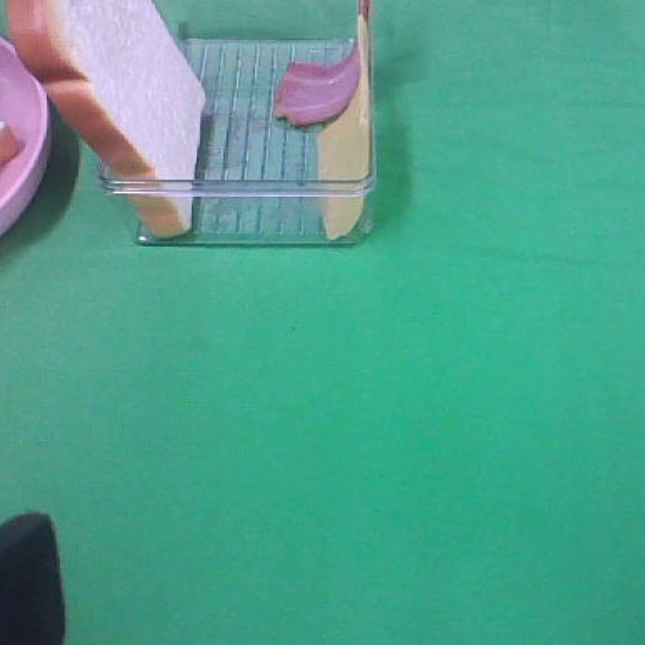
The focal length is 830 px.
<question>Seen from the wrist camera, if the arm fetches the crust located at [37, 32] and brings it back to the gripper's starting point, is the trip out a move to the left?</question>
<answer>yes</answer>
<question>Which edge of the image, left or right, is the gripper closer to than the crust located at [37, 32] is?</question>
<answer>right</answer>
